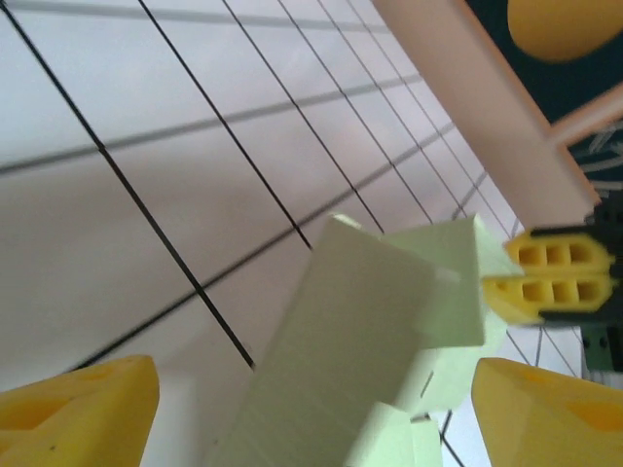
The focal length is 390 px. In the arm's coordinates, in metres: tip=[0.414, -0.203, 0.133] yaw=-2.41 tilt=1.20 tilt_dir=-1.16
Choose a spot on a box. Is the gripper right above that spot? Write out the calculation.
Box: pixel (370, 321)
Spot straight below the gripper: (141, 435)
Gap right in the picture ≈ 0.013 m
Gap up in the picture ≈ 0.016 m
Picture right, in the arm's axes = (cos(yaw), sin(yaw)) = (cos(-2.41), sin(-2.41)) = (-0.744, -0.668)
Picture up, in the arm's axes = (-sin(yaw), cos(yaw)) = (0.668, -0.744)
Move = gap right × picture right + gap up × picture up = 0.013 × (-0.744, -0.668) + 0.016 × (0.668, -0.744) = (0.001, -0.021) m
Goal = tip + move = (0.414, -0.203) + (0.001, -0.021) = (0.415, -0.224) m
Length of the move = √(0.001² + (-0.021)²) = 0.021 m
Lined up (within 0.02 m)? 0.021 ≥ 0.02, so no
